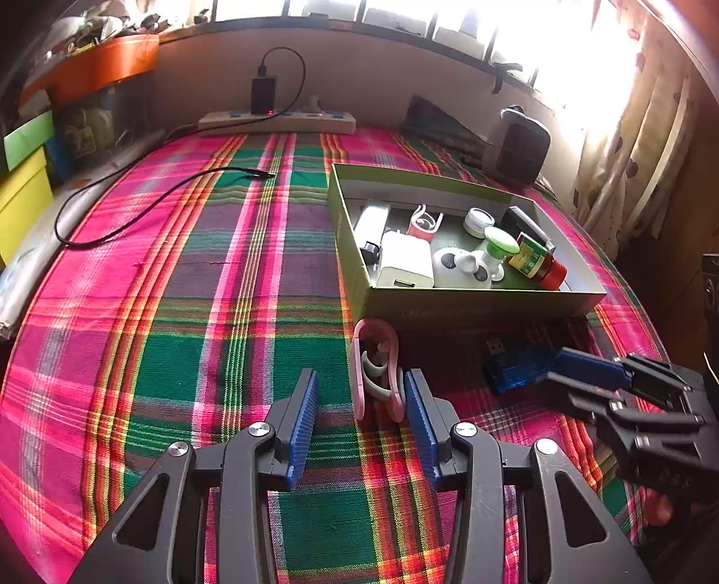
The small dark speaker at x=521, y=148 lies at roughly 344 millimeters from the camera.
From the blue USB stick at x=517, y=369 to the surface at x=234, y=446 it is 149 millimeters.
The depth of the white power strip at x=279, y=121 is 347 millimeters.
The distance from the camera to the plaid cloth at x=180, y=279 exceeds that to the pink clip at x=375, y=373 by 23 millimeters.
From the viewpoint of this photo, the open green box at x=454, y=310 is 145 millimeters away.
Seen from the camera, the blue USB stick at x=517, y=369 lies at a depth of 141 millimeters.
